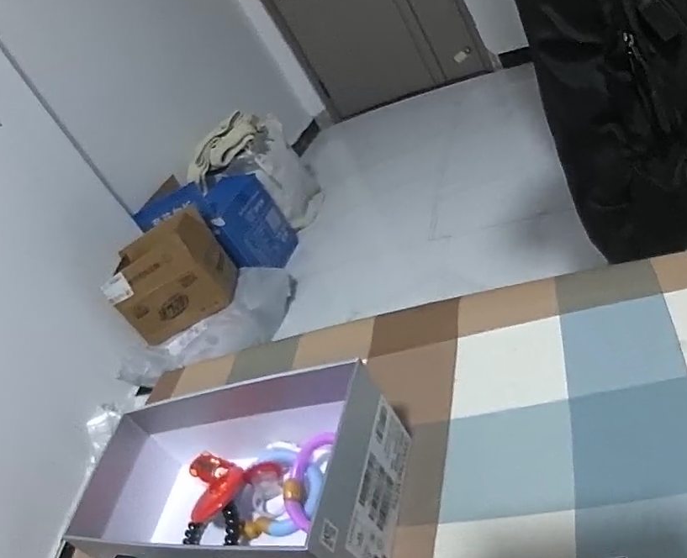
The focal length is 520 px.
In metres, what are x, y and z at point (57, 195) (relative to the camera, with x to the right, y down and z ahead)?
(-0.732, -0.257, 1.197)

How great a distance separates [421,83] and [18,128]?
181.8cm

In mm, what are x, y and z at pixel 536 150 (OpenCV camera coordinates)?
(545, -401, 1422)

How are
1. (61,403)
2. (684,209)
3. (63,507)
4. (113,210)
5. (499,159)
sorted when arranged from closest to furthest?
(684,209) < (63,507) < (61,403) < (113,210) < (499,159)

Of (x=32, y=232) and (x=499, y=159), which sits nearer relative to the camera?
(x=32, y=232)

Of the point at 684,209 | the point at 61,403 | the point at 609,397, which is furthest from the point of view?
the point at 61,403

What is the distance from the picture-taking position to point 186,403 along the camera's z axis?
29.0 centimetres

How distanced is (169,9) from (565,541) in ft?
7.069

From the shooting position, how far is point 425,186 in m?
1.526

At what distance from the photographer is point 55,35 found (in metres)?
1.274

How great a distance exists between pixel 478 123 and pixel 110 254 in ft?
4.177

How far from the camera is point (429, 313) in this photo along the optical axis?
342mm

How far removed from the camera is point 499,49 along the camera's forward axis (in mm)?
2184

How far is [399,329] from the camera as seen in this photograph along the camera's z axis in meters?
0.345

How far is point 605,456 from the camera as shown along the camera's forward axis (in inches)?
7.75

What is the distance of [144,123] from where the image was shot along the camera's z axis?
1547 millimetres

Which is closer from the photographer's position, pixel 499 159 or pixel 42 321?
pixel 42 321

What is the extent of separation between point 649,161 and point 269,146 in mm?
1354

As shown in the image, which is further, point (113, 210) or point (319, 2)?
point (319, 2)

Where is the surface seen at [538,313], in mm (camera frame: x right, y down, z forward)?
(114, 17, 291)

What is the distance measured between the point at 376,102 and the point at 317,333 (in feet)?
7.655

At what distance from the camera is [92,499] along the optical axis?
10.57 inches

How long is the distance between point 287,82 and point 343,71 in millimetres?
277
